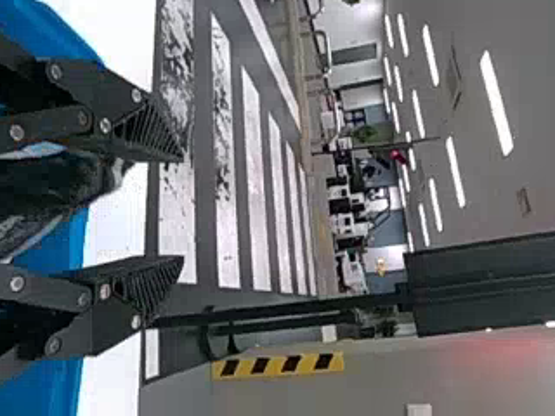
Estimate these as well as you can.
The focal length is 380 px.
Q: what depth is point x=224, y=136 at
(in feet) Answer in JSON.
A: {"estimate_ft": 10.0}
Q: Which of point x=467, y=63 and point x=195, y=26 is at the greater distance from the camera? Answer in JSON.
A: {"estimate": "point x=467, y=63"}
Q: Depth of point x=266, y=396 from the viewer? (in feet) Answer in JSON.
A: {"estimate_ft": 7.1}
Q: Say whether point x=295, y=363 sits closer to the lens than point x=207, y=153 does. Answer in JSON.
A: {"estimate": true}
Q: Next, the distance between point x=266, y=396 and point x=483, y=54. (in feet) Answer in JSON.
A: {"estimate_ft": 14.6}
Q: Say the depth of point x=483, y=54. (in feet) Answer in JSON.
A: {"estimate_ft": 14.2}
